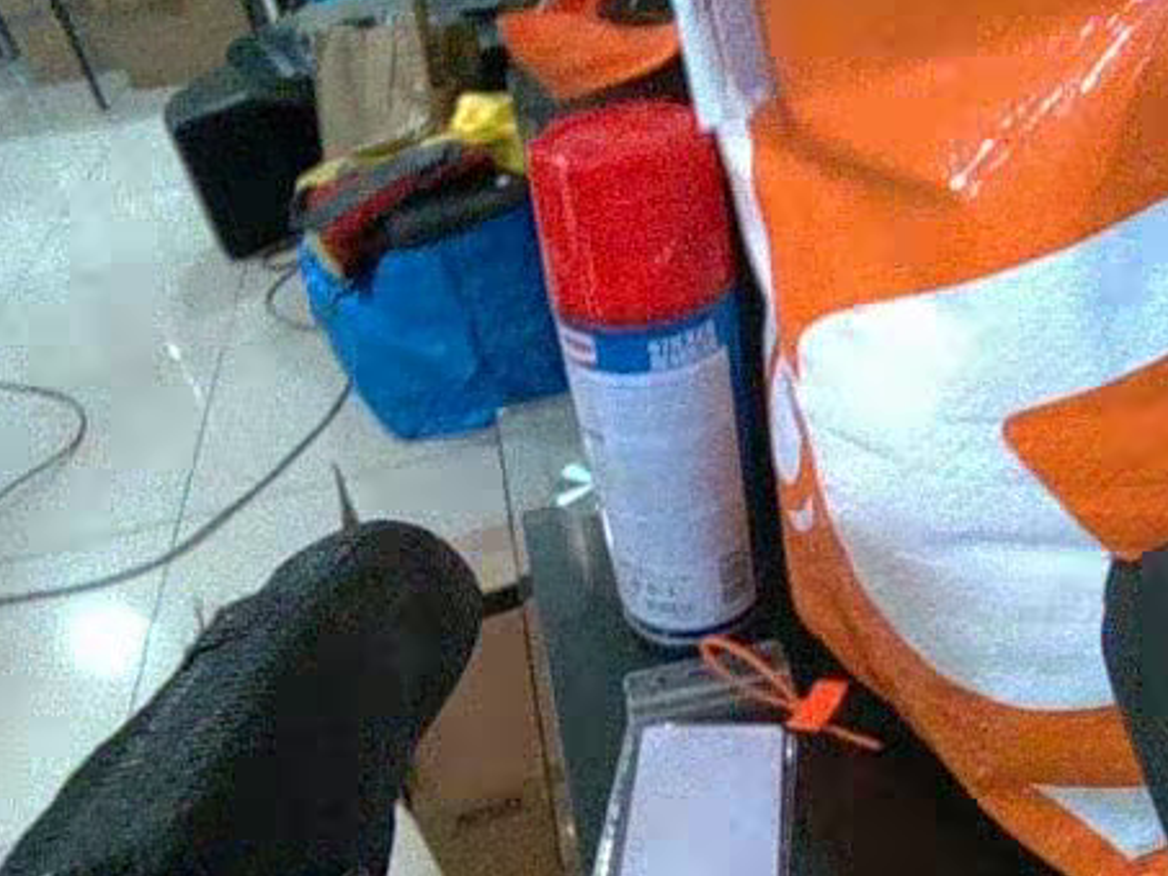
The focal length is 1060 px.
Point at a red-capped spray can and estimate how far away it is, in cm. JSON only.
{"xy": [627, 176], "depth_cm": 28.6}
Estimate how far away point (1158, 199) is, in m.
0.183
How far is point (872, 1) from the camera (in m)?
0.191
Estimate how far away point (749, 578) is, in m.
0.388
